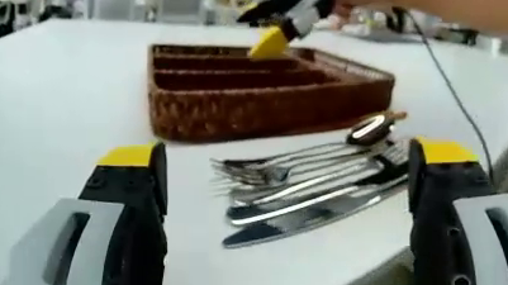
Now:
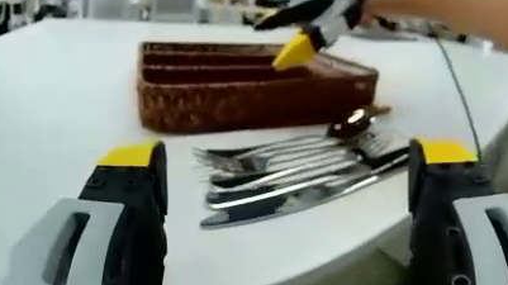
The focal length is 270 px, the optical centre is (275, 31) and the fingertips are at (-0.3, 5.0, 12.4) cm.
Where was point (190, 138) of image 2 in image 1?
[205, 147]
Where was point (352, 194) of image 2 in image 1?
[376, 206]
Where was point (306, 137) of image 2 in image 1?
[326, 145]
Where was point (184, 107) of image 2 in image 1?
[198, 114]
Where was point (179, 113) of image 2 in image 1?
[193, 121]
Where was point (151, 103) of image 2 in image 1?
[163, 110]
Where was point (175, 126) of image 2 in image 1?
[189, 134]
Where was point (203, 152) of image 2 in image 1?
[221, 163]
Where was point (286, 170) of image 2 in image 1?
[308, 181]
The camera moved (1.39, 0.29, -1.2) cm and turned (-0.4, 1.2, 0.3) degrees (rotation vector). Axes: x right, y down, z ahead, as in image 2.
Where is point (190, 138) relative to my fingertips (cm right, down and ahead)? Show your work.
In image 1: (205, 147)
Lens distortion: too large to triangulate
Depth by eye: about 24.6 cm
Right of the camera: about -8.5 cm
Down from the camera: about 10.8 cm
From the fingertips = (right, down, depth) - fingertips = (-8.5, 10.8, 24.6) - (-0.3, 5.0, 12.4) = (-8.2, 5.8, 12.2) cm
Between the fingers? no
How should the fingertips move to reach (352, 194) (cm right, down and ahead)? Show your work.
In image 1: (376, 206)
Lens distortion: too large to triangulate
Depth by eye: about 18.0 cm
Right of the camera: about 6.2 cm
Down from the camera: about 13.0 cm
From the fingertips = (right, down, depth) - fingertips = (6.2, 13.0, 18.0) - (-0.3, 5.0, 12.4) = (6.5, 8.0, 5.6) cm
Between the fingers? no
